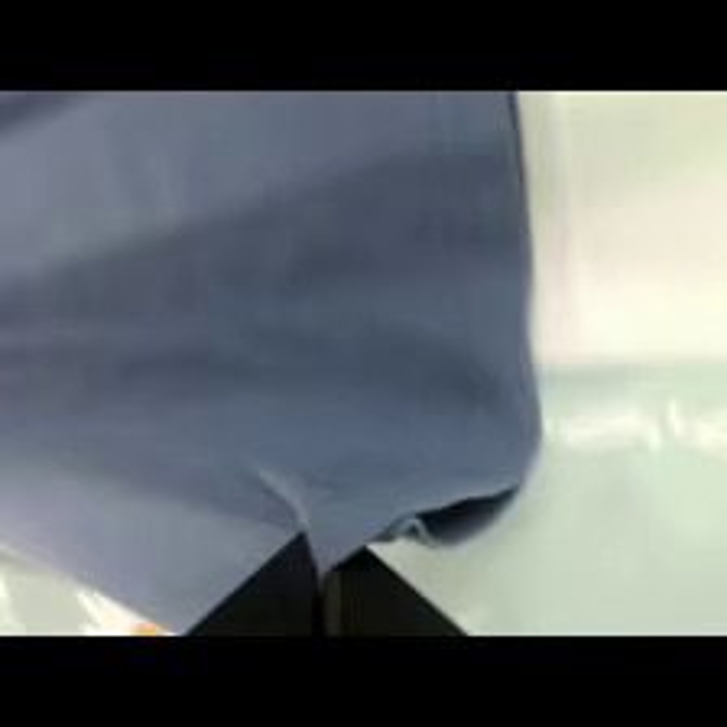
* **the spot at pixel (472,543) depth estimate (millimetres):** 252
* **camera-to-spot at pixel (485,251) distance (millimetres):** 210
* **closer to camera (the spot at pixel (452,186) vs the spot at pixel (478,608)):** spot at pixel (452,186)
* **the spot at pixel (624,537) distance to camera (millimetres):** 220
